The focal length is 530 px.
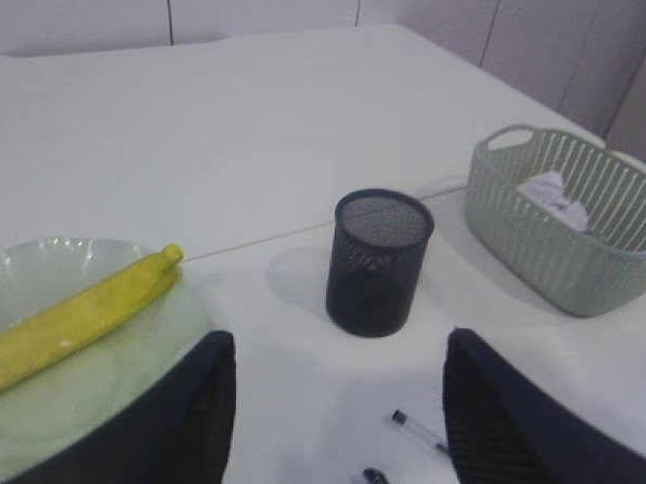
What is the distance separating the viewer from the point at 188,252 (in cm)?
53.0

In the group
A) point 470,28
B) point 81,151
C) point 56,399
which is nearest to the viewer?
point 56,399

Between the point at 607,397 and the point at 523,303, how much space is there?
111mm

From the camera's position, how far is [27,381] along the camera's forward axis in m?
0.401

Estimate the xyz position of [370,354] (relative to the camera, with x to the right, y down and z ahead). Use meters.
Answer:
(0.041, 0.096, 0.452)

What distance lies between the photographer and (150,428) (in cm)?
8.0

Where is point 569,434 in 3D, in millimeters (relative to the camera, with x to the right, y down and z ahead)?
(36, 28, 77)

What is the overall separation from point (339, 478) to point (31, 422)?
0.217 meters

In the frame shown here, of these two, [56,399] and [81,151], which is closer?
[56,399]

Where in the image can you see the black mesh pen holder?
(380,262)

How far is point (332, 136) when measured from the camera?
740 millimetres

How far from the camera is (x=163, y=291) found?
420 mm

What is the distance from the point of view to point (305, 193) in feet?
2.058

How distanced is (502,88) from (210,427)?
0.942 meters

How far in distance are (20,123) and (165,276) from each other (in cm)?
43.1

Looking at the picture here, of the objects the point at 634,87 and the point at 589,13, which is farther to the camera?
the point at 634,87

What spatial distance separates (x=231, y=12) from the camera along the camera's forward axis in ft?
3.212

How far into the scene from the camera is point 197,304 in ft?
1.370
